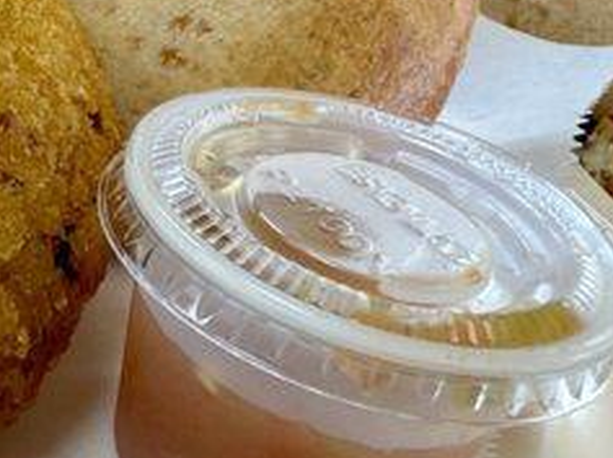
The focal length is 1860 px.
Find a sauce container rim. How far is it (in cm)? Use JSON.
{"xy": [353, 337], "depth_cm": 21.0}
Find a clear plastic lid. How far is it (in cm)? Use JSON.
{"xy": [371, 254], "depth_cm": 22.8}
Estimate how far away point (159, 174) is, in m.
0.232
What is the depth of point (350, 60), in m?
0.276
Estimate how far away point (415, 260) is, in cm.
23.0
